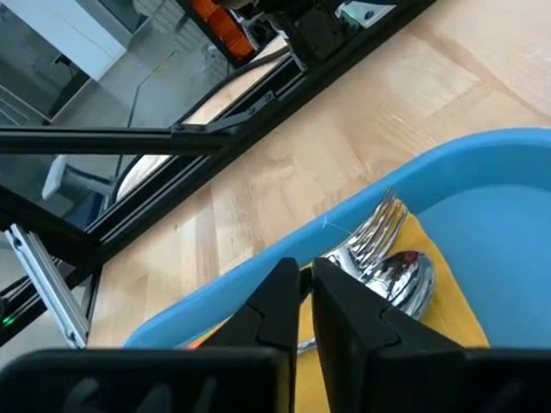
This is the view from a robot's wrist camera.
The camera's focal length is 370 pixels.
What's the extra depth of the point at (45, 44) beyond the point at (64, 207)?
About 8.0 ft.

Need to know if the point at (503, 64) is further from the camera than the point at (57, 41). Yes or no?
No.

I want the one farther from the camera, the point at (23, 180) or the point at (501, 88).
The point at (23, 180).

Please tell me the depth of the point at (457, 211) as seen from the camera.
About 0.7 ft.

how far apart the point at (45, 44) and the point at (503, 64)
About 17.2 ft.

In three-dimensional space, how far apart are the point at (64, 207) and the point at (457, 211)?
About 6.5 ft.

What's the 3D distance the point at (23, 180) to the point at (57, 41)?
About 11.1 ft.

